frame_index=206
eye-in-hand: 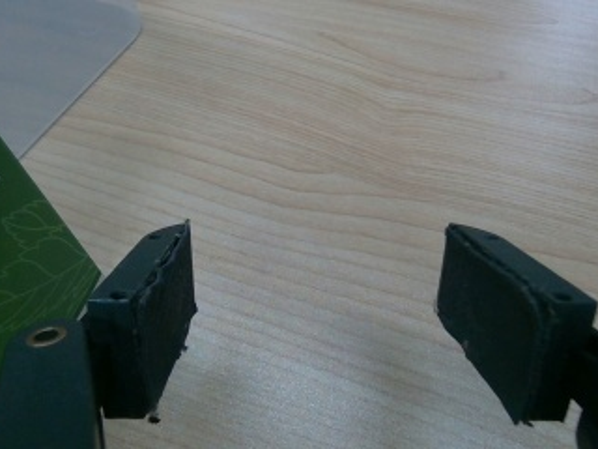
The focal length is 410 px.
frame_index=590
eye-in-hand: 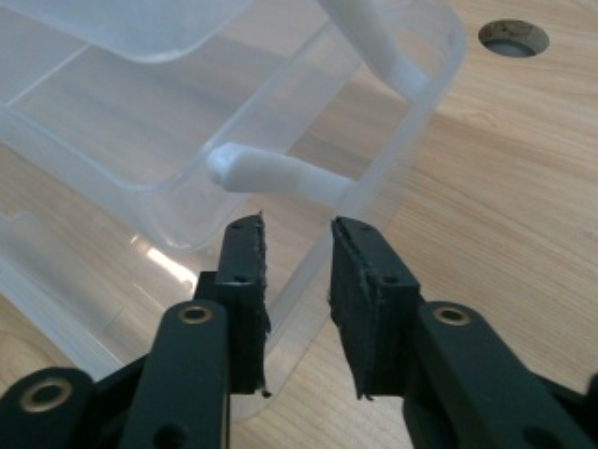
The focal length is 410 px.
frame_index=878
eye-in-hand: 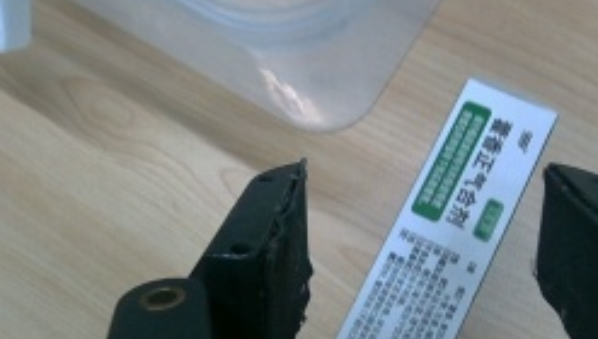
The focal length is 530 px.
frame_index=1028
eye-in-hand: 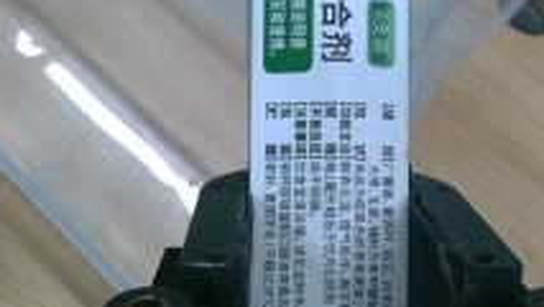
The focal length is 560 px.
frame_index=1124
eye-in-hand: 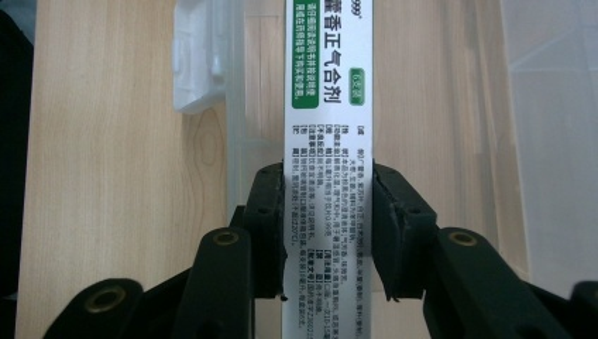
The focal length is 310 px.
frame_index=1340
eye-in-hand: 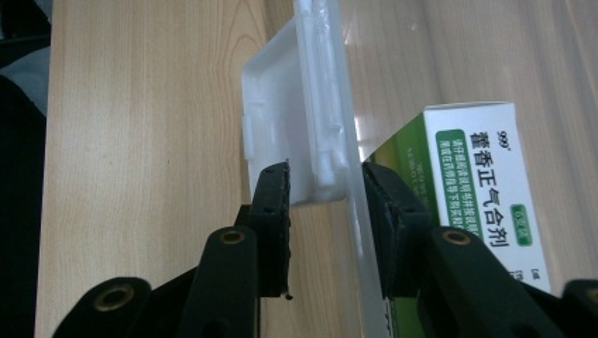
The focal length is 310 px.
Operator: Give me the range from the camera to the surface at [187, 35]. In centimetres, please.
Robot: ~20.2 cm.
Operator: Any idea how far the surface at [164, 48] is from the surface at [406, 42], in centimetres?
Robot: ~16.0 cm.
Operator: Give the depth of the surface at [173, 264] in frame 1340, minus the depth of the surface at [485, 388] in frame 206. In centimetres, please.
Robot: 5.3 cm.
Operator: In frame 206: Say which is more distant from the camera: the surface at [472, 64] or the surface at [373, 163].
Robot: The surface at [472, 64].
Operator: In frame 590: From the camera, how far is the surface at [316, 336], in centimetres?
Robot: ~20.2 cm.
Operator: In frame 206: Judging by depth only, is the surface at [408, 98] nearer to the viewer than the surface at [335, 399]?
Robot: No.
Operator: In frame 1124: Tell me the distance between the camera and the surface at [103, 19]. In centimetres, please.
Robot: ~23.5 cm.
